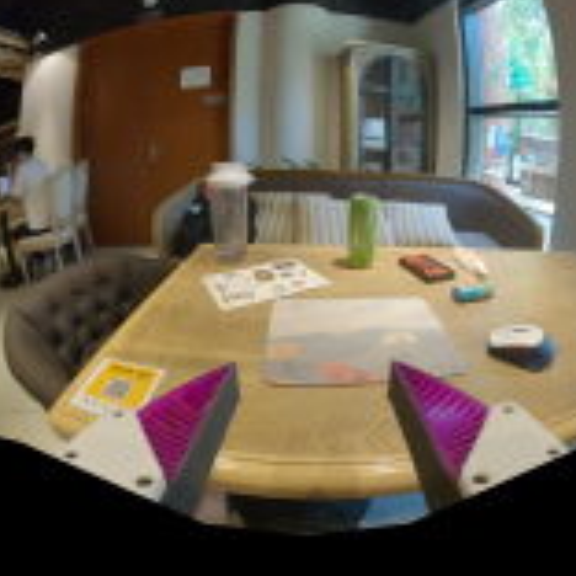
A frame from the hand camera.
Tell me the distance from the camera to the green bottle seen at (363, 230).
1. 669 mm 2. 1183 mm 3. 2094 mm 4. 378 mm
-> 1
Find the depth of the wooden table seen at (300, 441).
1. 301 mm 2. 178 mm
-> 1
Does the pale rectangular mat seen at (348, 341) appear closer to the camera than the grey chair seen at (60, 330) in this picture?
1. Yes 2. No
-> 1
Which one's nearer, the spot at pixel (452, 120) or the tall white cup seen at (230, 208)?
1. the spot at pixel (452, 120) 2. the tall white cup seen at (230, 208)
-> 2
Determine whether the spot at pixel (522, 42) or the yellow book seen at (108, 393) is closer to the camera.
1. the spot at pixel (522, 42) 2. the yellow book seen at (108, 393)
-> 2
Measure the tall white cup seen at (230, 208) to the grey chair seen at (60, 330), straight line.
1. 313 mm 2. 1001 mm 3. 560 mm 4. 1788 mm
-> 3
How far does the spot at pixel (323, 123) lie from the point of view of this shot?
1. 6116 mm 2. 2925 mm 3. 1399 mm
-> 2
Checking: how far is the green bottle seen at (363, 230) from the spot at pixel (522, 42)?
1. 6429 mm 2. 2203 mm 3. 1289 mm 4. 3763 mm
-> 2
